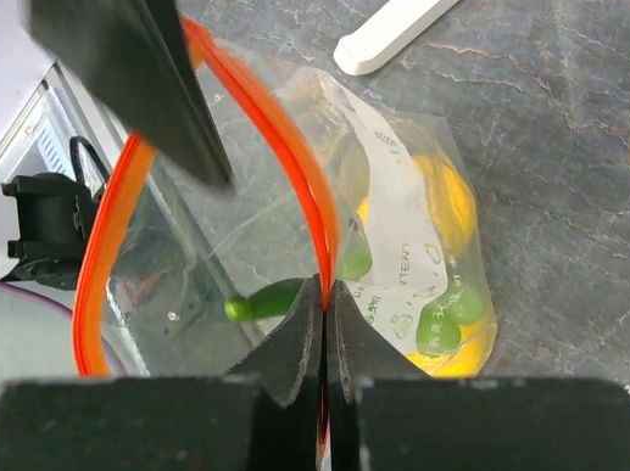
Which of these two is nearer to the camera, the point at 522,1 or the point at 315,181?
the point at 315,181

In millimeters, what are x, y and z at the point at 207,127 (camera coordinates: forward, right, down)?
(138, -31, -31)

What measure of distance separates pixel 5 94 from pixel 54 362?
1.151 ft

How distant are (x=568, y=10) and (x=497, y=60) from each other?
54mm

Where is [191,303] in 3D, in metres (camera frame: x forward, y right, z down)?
(0.448, -0.114, 0.063)

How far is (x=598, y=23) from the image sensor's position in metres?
0.30

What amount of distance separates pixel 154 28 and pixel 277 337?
8.0cm

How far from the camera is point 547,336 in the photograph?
30.5 cm

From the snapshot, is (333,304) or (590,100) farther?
(590,100)

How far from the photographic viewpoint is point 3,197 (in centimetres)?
36.1

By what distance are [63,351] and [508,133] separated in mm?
529

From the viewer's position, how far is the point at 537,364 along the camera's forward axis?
30.7cm

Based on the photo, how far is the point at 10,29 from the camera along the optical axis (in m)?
0.57

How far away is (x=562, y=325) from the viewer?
0.987 feet

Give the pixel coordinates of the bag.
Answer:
(433, 262)

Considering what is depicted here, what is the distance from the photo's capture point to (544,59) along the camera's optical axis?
0.32 meters

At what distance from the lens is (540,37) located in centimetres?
32.2

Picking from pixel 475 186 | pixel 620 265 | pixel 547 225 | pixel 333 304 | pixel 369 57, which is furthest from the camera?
pixel 369 57
